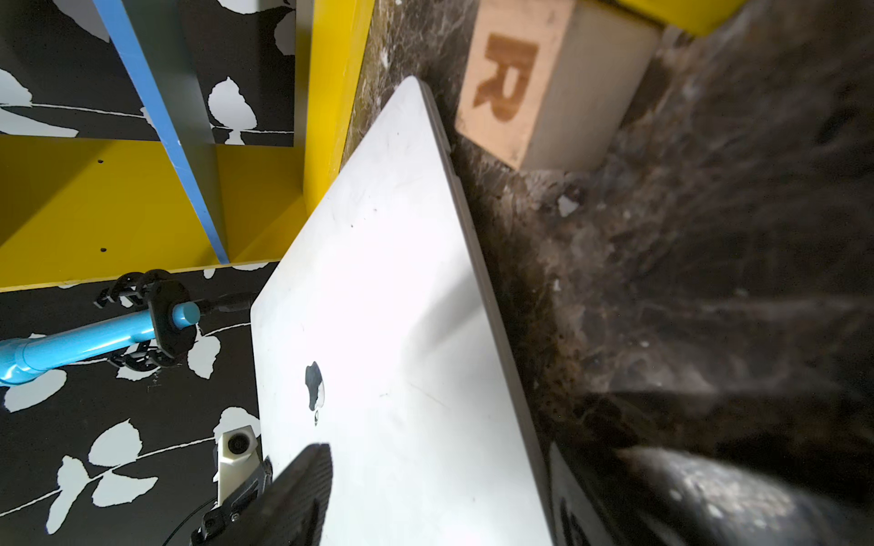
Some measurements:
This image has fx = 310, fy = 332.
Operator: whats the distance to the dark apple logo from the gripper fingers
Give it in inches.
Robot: From the fingertips, the distance to the dark apple logo comes to 5.7 in.
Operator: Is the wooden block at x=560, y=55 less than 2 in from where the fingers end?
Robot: No
